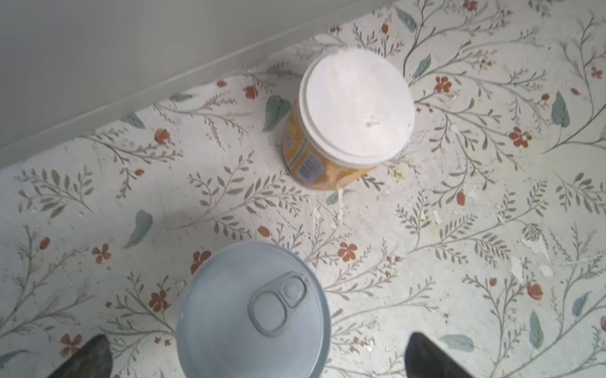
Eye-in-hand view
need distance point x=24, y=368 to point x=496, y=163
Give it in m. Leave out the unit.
0.367
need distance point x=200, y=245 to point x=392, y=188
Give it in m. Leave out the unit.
0.151
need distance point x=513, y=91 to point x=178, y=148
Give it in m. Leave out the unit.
0.293
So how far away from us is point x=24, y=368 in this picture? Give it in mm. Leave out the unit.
161
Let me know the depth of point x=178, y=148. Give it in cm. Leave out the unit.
21.2
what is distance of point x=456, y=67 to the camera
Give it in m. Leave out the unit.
0.285
